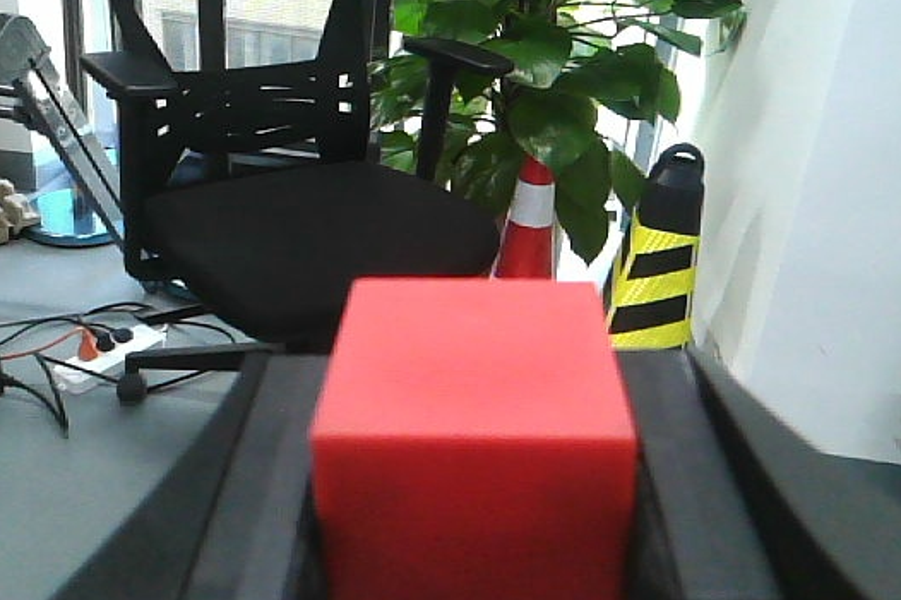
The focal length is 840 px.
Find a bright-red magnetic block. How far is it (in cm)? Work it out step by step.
Location: (473, 432)
Edges: (312, 448), (636, 448)
Span in pixels = 636 − 312 = 324 px
True span ≈ 3.0 cm
Depth = focal length × true span ÷ span in pixels = 840 × 3.0 ÷ 324 = 7.8 cm
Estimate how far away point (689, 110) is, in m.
2.04
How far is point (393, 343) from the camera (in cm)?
9.1
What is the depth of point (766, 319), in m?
1.39
